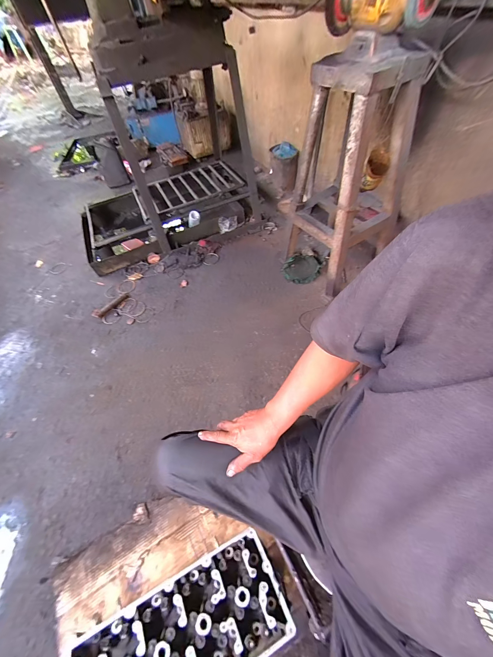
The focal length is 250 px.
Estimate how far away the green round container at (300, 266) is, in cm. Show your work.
Edge pixels: (283, 268), (321, 268)
True span ≈ 21.8 cm
Apparent span = 321 - 283 = 38 px
Depth = focal length * true span / apparent span = 250 * 21.8 / 38 = 143.4 cm
